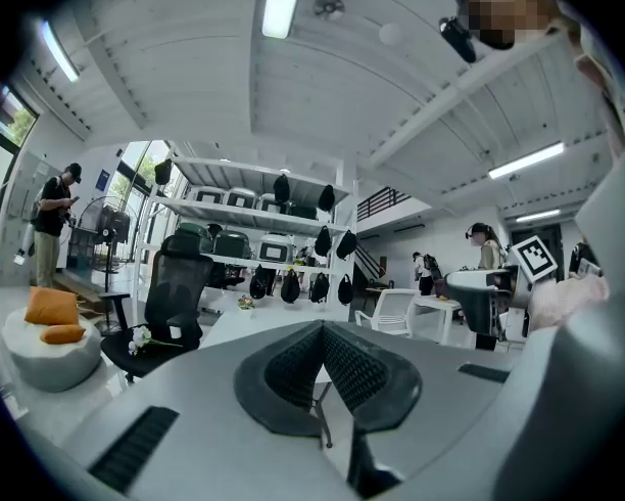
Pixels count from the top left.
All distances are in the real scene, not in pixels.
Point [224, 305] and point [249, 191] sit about 3.4 ft from each other.
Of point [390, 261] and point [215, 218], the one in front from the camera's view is point [215, 218].
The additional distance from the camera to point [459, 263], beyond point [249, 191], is 5.4 ft.
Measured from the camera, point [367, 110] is 4.7 ft away.
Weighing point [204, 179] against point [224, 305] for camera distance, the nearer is point [224, 305].
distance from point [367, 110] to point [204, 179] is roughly 6.9 ft
